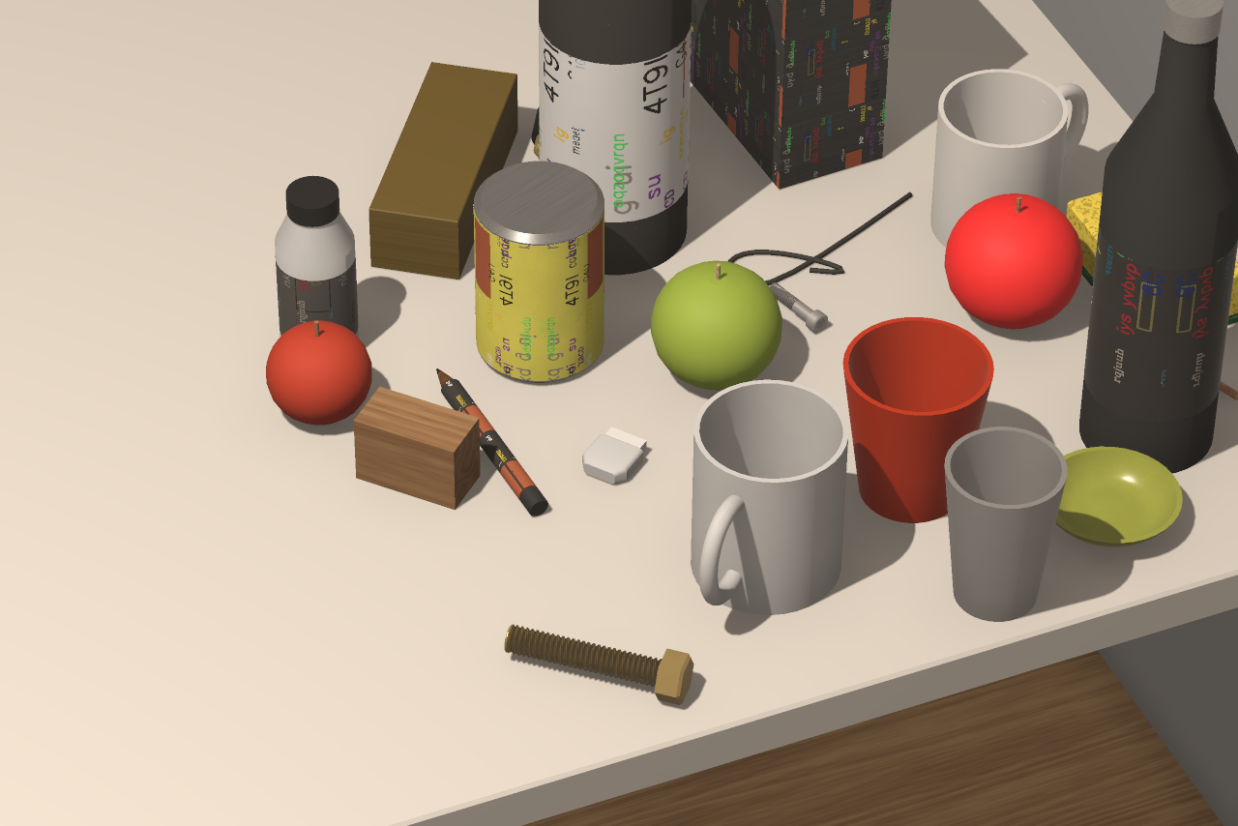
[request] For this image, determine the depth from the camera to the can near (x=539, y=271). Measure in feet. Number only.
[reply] 8.2
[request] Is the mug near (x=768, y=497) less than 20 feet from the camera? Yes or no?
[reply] yes
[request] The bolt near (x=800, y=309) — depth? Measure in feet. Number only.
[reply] 8.5
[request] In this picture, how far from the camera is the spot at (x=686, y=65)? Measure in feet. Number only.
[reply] 8.4
